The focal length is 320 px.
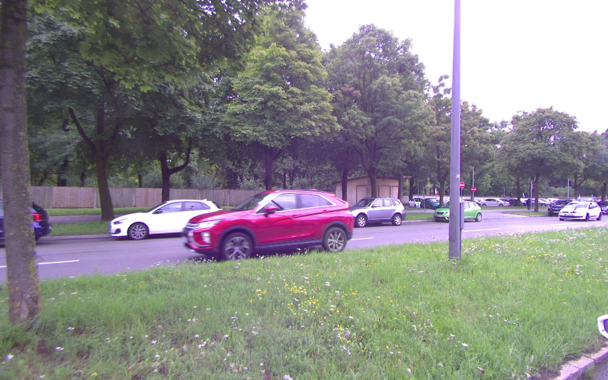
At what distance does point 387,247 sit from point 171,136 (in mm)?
16257

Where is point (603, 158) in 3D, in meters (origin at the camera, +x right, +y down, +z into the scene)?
(35.16, -3.53, 37.11)

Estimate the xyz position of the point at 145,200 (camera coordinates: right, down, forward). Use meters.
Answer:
(-15.39, 0.96, 30.99)

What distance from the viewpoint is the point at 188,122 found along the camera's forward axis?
12845mm

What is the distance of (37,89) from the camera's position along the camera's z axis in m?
10.3

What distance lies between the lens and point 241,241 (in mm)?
7180

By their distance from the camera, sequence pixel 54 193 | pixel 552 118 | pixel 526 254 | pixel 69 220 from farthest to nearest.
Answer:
pixel 552 118
pixel 54 193
pixel 69 220
pixel 526 254

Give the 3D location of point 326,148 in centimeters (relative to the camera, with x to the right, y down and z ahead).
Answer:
(187, -329, 2644)

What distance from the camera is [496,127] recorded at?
157ft

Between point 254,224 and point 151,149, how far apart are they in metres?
16.4

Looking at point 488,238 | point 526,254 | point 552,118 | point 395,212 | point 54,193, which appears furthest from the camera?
point 552,118

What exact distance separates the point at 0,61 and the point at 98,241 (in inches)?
366

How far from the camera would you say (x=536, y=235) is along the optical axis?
936cm

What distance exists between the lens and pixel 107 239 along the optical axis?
36.8ft

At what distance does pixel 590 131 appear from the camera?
38.0 meters

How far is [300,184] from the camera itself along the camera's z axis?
41494 millimetres

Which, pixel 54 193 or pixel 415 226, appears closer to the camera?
pixel 415 226

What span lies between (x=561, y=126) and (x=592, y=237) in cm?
2993

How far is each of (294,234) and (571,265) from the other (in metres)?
5.36

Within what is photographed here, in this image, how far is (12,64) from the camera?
8.69 feet

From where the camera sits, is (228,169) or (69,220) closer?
(69,220)

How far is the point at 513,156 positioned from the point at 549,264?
33.9 m

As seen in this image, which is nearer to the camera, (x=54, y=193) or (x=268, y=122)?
(x=268, y=122)
